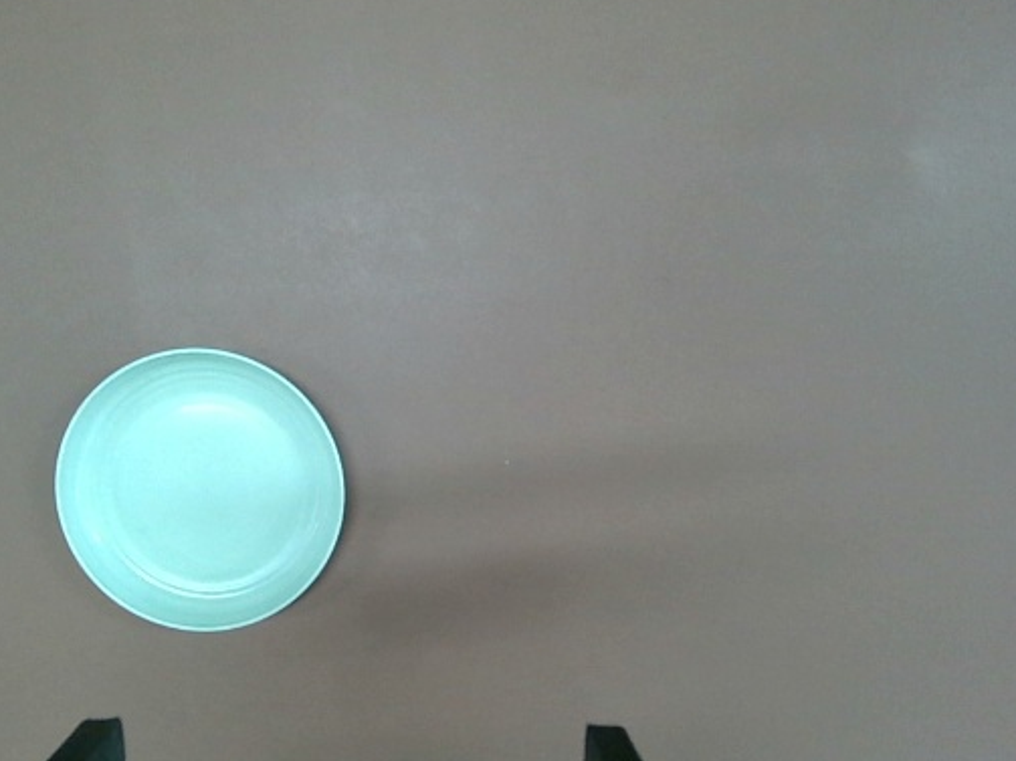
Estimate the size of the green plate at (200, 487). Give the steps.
Actual size ≈ 20.1 cm
Edge pixels: (55, 490), (346, 490)
Size in the image = 346 - 55 = 291 px
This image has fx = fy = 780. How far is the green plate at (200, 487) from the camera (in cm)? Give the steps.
Distance = focal length · actual size / size in the image = 780 · 20.1 / 291 = 53.9 cm
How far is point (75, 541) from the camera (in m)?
0.55
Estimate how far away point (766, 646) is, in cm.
58.1
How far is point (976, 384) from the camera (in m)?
0.56
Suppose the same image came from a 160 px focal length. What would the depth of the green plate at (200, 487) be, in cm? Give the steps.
Distance = focal length · actual size / size in the image = 160 · 20.1 / 291 = 11.1 cm
